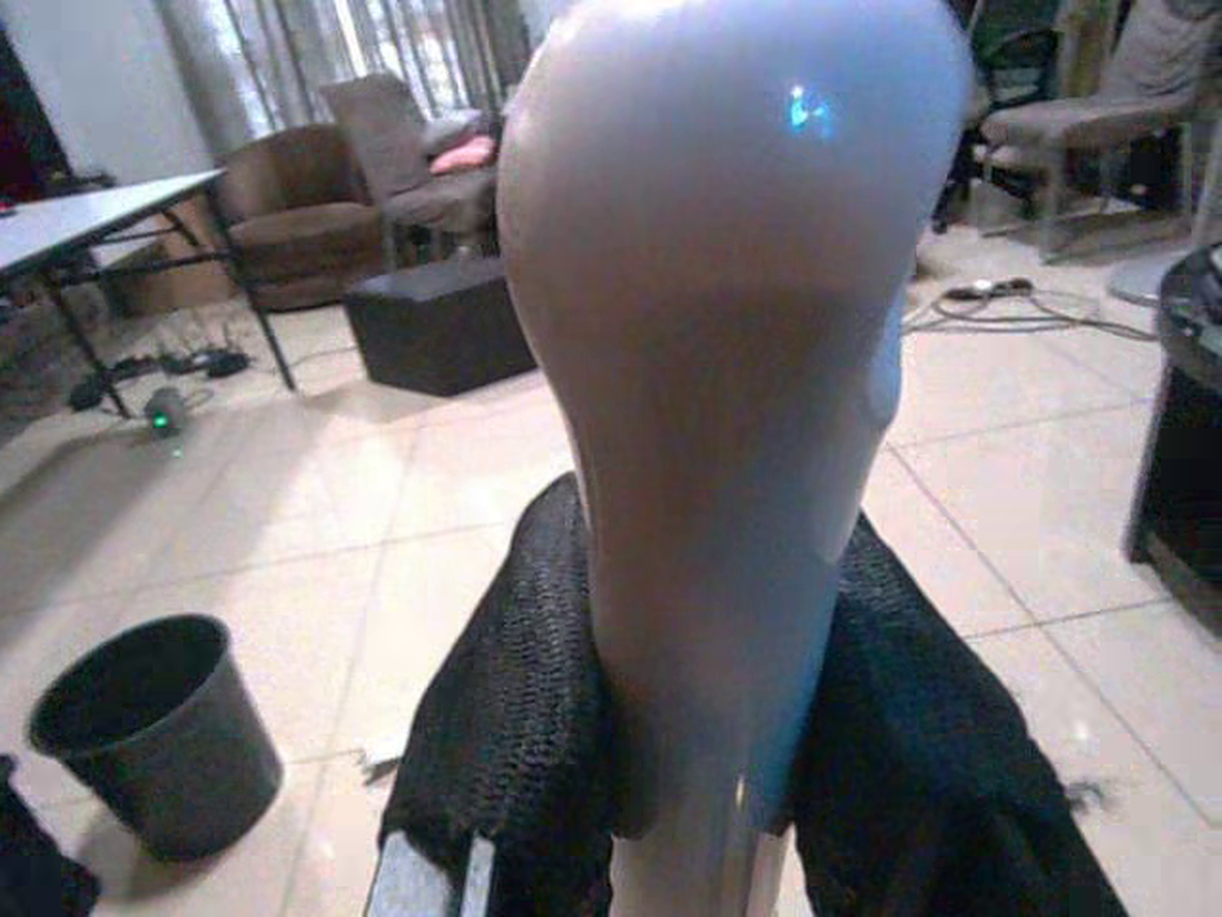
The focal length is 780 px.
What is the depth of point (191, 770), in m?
0.917
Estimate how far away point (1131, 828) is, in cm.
84.6
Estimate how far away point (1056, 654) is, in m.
1.044
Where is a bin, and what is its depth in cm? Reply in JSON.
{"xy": [155, 734], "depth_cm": 87.0}
